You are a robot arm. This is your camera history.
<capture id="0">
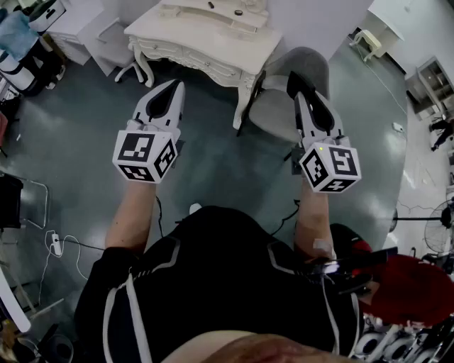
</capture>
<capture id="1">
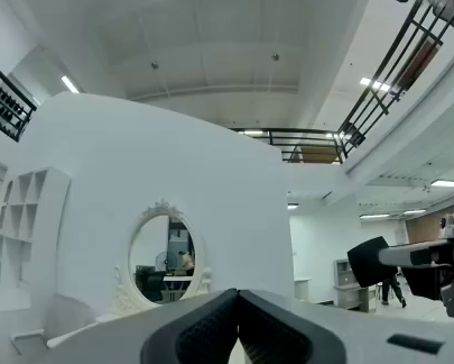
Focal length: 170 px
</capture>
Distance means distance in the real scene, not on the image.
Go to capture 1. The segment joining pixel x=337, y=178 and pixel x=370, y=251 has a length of 11 feet.
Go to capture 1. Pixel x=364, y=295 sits 9 feet from the camera.
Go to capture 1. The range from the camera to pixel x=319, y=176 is 10 feet.
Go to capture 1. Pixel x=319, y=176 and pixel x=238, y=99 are 12 feet apart.
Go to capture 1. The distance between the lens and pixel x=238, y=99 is 17 feet.
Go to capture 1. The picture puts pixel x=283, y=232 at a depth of 3 feet.
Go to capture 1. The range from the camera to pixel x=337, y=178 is 10 feet.
